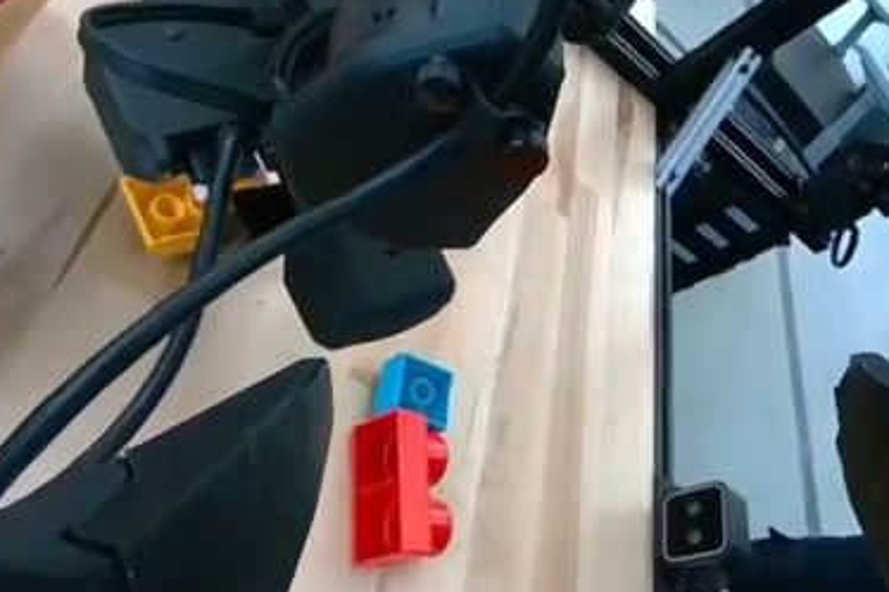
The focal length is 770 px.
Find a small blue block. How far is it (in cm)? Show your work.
Pixel: (417, 379)
Edge pixels: (378, 381), (449, 400)
Span in pixels = sqrt((449 - 378)^2 + (400 - 381)^2) = 73 px
Actual span: about 3.7 cm
Depth = focal length * actual span / span in pixels = 770 * 3.7 / 73 = 39.0 cm
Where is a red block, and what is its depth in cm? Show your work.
Pixel: (400, 455)
Edge pixels: (395, 412), (405, 559)
Span in pixels = sqrt((405 - 395)^2 + (559 - 412)^2) = 147 px
Actual span: about 6.3 cm
Depth = focal length * actual span / span in pixels = 770 * 6.3 / 147 = 33.0 cm
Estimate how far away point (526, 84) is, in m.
0.174
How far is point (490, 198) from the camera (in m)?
0.197
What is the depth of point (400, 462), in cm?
34.0
